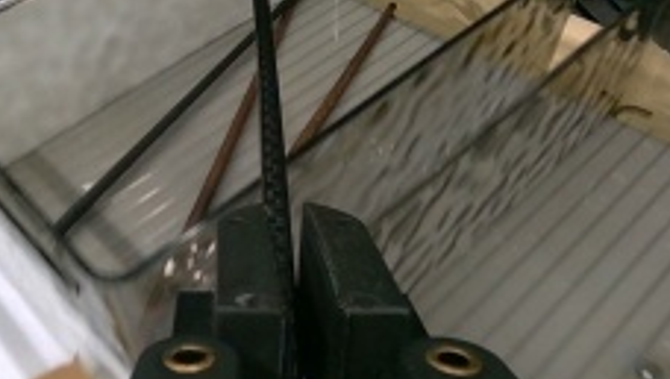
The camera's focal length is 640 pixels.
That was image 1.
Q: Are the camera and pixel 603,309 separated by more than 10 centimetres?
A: Yes.
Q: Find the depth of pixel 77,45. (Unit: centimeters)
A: I'd say 29.1 centimetres.
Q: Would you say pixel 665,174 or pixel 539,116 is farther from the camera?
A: The more distant is pixel 665,174.
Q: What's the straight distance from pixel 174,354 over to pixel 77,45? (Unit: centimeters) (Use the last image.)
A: It comes to 26.2 centimetres.
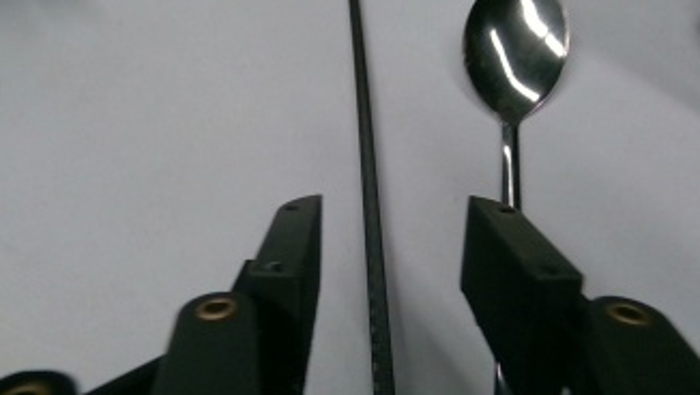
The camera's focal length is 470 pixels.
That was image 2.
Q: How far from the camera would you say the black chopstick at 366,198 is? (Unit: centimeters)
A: Roughly 15.1 centimetres.
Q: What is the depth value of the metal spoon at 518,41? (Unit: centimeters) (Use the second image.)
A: Around 16.0 centimetres.
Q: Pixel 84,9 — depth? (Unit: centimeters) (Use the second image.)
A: Depth: 22.7 centimetres.
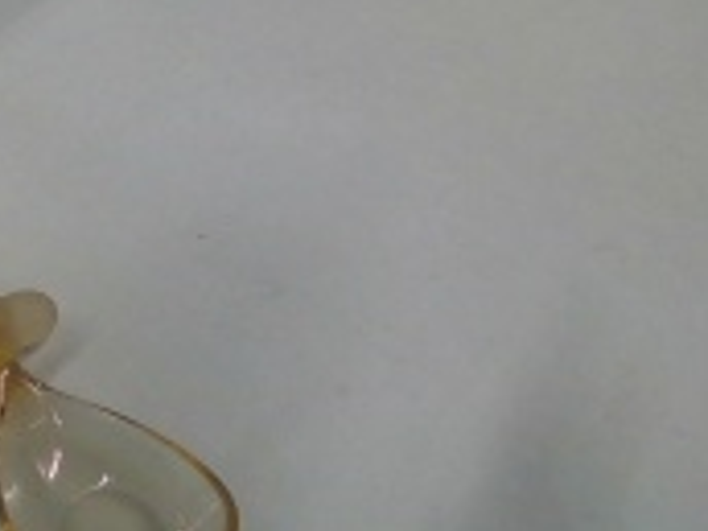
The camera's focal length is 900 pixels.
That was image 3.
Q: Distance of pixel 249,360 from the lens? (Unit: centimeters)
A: Estimated at 15.2 centimetres.
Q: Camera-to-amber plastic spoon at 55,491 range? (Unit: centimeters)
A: It's roughly 13.2 centimetres from the lens.
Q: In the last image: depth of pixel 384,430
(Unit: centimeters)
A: Close to 14.8 centimetres.
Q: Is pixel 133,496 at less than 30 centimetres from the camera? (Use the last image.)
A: Yes.
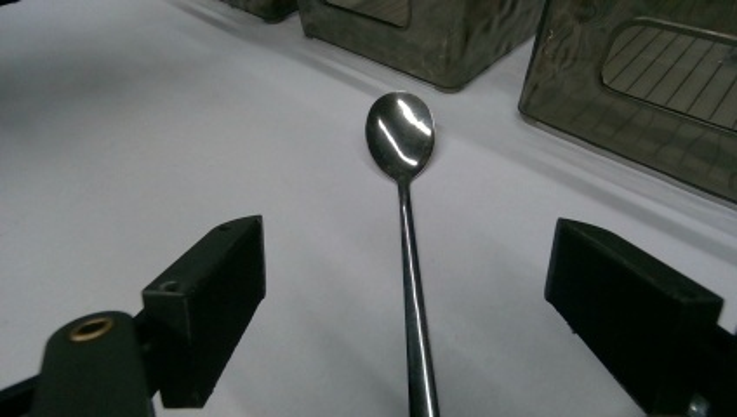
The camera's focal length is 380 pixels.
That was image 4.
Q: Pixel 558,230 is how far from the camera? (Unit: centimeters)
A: Maybe 9.2 centimetres.
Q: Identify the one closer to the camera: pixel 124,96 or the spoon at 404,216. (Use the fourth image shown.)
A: That would be the spoon at 404,216.
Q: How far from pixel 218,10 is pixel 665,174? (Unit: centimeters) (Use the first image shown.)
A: approx 23.0 centimetres
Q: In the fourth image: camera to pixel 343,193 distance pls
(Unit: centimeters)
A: About 18.4 centimetres from the camera.
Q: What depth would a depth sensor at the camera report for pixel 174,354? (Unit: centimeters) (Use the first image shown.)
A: The depth is 6.7 centimetres.
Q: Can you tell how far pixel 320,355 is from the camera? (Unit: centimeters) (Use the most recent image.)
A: Roughly 13.3 centimetres.
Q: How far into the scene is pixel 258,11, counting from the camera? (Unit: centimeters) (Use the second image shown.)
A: Estimated at 20.8 centimetres.
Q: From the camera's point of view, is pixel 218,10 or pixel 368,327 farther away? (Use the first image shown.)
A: Pixel 218,10 is deeper.
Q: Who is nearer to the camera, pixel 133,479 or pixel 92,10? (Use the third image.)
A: Pixel 133,479 sits closer.
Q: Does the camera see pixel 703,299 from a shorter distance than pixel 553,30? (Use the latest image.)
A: Yes.
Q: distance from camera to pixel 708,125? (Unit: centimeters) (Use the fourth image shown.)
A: Roughly 14.8 centimetres.
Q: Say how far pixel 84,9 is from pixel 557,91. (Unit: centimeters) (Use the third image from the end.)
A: approx 22.0 centimetres
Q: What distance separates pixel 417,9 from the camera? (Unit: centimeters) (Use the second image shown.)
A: About 19.4 centimetres from the camera.
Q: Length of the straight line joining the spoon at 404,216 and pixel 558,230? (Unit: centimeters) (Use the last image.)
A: Best guess: 8.4 centimetres.
